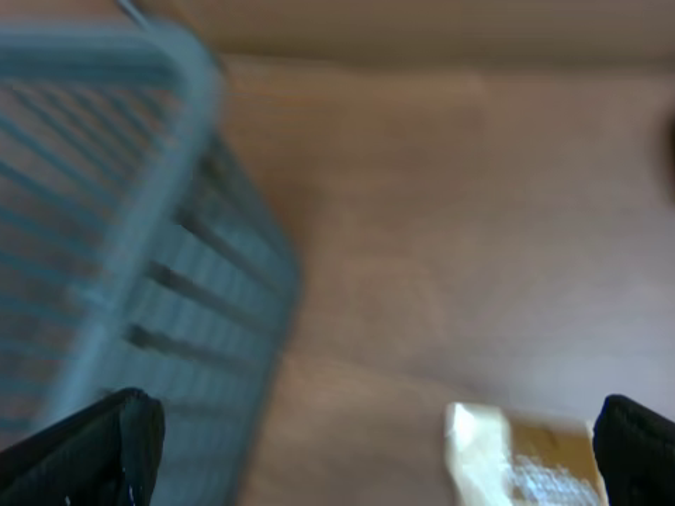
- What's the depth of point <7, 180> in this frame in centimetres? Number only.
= 43.1
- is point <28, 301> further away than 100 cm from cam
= no
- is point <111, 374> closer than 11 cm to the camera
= no
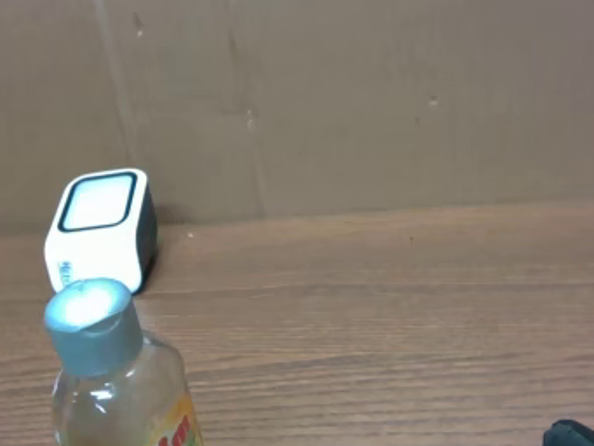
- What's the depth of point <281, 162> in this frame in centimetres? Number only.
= 63.0
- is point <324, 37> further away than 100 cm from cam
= no
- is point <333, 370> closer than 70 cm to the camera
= yes
